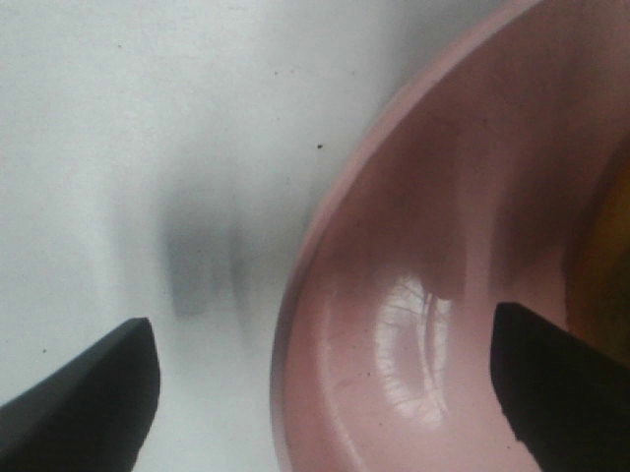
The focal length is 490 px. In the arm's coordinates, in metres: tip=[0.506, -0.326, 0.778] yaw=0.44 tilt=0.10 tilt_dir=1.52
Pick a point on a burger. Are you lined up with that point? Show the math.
Burger: pixel (606, 255)
Spot straight below the gripper: (312, 317)
Offset right in the picture ≈ 0.074 m
Offset up in the picture ≈ 0.021 m
Picture right, in the arm's axes = (cos(yaw), sin(yaw)) = (cos(0.44), sin(0.44)) = (0.905, 0.426)
Picture up, in the arm's axes = (-sin(yaw), cos(yaw)) = (-0.426, 0.905)
Move = offset right × picture right + offset up × picture up = 0.074 × (0.905, 0.426) + 0.021 × (-0.426, 0.905) = (0.058, 0.051) m
Goal = tip + move = (0.506, -0.326) + (0.058, 0.051) = (0.564, -0.275) m
Distance to move = √(0.058² + 0.051²) = 0.077 m
Lined up (within 0.02 m)? 0.077 ≥ 0.02, so no
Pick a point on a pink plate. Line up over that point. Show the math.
Pink plate: pixel (395, 325)
Spot straight below the gripper: (312, 317)
Offset right in the picture ≈ 0.023 m
Offset up in the picture ≈ -0.003 m
Picture right, in the arm's axes = (cos(yaw), sin(yaw)) = (cos(0.44), sin(0.44)) = (0.905, 0.426)
Picture up, in the arm's axes = (-sin(yaw), cos(yaw)) = (-0.426, 0.905)
Move = offset right × picture right + offset up × picture up = 0.023 × (0.905, 0.426) + (-0.003) × (-0.426, 0.905) = (0.022, 0.007) m
Goal = tip + move = (0.506, -0.326) + (0.022, 0.007) = (0.528, -0.319) m
Distance to move = √(0.022² + 0.007²) = 0.023 m
Already lined up (within 0.02 m)? 0.023 ≥ 0.02, so no
